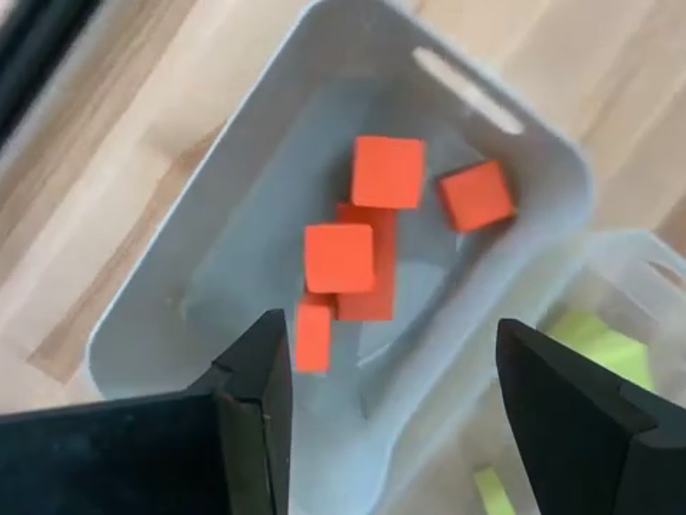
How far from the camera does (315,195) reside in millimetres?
262

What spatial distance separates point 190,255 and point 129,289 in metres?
0.060

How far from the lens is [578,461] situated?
67 millimetres

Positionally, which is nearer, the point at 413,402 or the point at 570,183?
the point at 570,183

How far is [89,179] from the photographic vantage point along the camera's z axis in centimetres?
26.4

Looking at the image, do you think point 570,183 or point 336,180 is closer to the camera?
point 570,183

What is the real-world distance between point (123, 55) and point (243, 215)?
102 mm

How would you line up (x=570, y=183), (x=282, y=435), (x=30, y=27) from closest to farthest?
1. (x=282, y=435)
2. (x=570, y=183)
3. (x=30, y=27)

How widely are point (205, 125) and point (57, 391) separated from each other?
0.570ft

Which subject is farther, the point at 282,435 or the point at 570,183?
the point at 570,183

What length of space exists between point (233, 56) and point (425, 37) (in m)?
0.117

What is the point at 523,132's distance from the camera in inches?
7.73

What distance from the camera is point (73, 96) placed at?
0.846ft

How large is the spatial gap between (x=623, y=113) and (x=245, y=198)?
0.731 ft

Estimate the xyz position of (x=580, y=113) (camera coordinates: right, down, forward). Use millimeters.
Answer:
(138, -83, 255)

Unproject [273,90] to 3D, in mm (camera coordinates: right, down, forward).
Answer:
(-29, -70, 200)

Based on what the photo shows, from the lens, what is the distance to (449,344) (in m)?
0.245

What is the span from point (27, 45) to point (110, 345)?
15.7 centimetres

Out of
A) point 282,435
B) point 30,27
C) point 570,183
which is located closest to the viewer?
point 282,435

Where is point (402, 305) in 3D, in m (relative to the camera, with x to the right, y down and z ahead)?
(0.035, 0.028, 0.271)

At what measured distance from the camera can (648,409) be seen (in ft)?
0.198

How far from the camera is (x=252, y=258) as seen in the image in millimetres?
268

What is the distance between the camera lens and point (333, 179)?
10.26 inches
